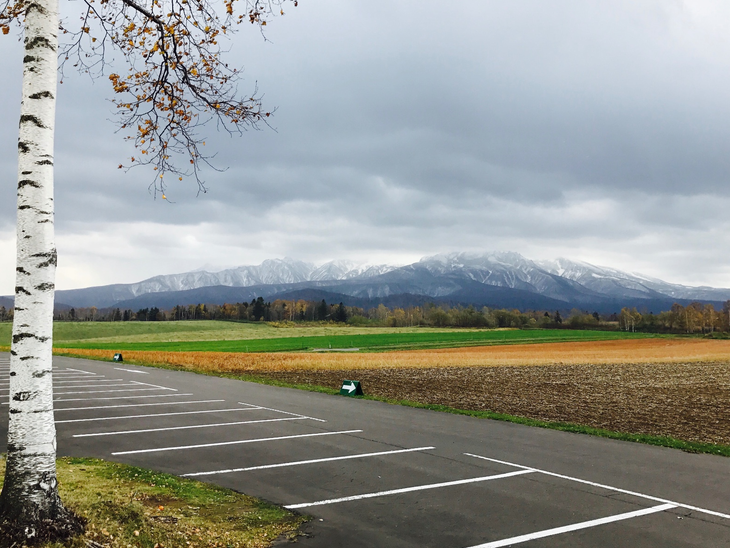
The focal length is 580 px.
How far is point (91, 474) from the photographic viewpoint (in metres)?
9.03

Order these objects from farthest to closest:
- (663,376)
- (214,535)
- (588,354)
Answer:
(588,354) → (663,376) → (214,535)

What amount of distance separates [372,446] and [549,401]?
11562 mm

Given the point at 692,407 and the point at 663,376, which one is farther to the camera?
the point at 663,376

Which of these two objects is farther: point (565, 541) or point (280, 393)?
point (280, 393)

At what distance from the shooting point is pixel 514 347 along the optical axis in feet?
253

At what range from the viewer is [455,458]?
1094 cm

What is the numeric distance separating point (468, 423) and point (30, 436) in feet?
39.3

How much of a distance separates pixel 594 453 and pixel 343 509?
20.4 feet

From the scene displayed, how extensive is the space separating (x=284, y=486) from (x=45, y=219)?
18.0 feet

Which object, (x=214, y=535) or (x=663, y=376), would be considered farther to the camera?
(x=663, y=376)

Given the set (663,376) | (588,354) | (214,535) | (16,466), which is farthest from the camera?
(588,354)

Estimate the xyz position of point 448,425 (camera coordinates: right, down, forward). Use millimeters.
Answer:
(2189, 3964, 14959)

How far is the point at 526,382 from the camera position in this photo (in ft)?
95.7

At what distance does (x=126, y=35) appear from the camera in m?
6.95

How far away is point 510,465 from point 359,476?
288 centimetres

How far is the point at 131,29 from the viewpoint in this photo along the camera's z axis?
269 inches

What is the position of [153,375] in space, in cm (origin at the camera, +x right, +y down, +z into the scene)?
(-1045, 507, 2940)

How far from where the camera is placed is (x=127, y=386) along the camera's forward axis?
78.1 ft

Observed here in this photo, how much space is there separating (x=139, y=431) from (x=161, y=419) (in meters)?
1.67

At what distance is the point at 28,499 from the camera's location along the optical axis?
5.18 meters

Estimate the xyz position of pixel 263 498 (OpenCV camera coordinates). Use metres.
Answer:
(-1.43, 3.21, 8.35)

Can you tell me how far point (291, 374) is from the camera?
32.5 m
